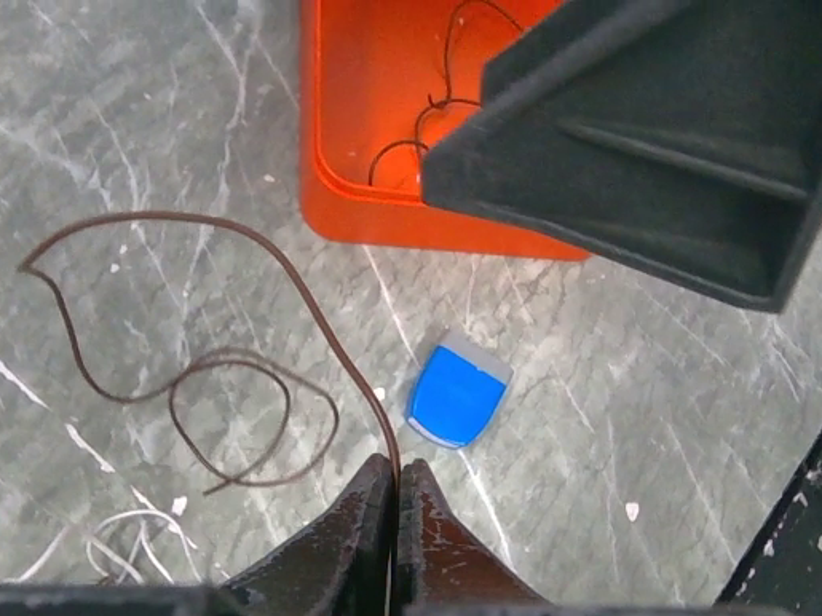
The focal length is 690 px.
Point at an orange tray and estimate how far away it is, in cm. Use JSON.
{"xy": [371, 39], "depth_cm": 40.5}
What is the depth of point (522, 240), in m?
0.381
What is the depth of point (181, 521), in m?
0.325
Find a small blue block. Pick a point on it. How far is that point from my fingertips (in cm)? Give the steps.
Where the fingertips would meet: at (399, 468), depth ≈ 14.9 cm
Small blue block: at (465, 375), depth ≈ 35.7 cm
Ahead = object depth − fingertip depth = 35.7 − 14.9 = 20.8 cm
Right of the fingertips ≈ 2.6 cm
Down from the fingertips ≈ -2.3 cm
Distance = √(ahead² + right² + down²) = √(20.8² + 2.6² + (-2.3)²) = 21.1 cm
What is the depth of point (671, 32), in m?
0.121
